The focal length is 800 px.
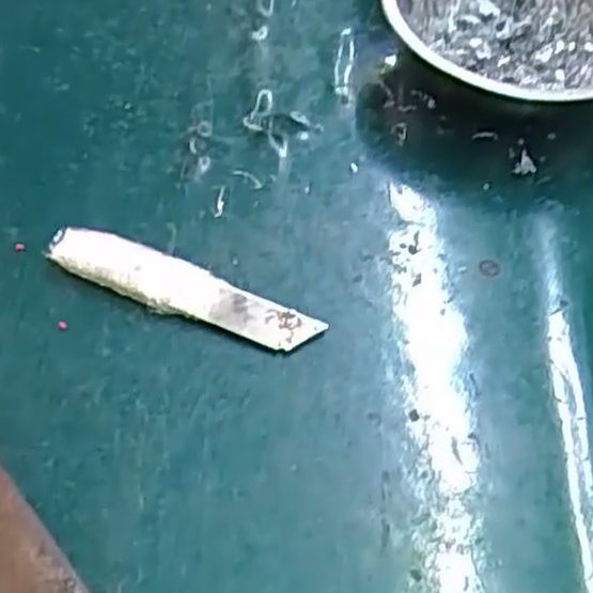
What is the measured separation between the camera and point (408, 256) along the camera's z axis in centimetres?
32.1

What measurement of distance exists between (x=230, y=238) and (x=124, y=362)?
0.223 ft

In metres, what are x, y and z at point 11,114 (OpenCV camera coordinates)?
(-0.128, -0.081, 0.357)

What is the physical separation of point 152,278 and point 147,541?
0.317 feet

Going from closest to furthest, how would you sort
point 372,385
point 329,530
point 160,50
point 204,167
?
point 329,530 < point 372,385 < point 204,167 < point 160,50

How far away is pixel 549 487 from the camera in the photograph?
26.7cm

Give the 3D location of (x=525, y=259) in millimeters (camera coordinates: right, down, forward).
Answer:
(92, -15, 322)

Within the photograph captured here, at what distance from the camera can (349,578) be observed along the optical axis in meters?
0.248

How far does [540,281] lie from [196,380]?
0.139 meters

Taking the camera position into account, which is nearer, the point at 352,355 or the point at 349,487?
the point at 349,487

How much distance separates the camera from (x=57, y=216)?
1.050 feet

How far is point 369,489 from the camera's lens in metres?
0.263

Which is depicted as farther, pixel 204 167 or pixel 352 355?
pixel 204 167

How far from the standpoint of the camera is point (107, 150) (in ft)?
1.144

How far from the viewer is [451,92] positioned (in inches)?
14.36

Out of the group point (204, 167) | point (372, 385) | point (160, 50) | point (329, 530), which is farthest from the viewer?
point (160, 50)

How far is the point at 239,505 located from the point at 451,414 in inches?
3.14

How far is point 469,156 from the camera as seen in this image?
14.02 inches

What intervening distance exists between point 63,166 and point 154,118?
4.8 cm

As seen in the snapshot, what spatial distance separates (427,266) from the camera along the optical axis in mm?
319

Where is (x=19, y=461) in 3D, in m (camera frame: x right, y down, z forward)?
(-0.091, 0.054, 0.266)

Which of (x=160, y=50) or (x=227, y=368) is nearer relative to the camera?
(x=227, y=368)

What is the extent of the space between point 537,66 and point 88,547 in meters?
0.292
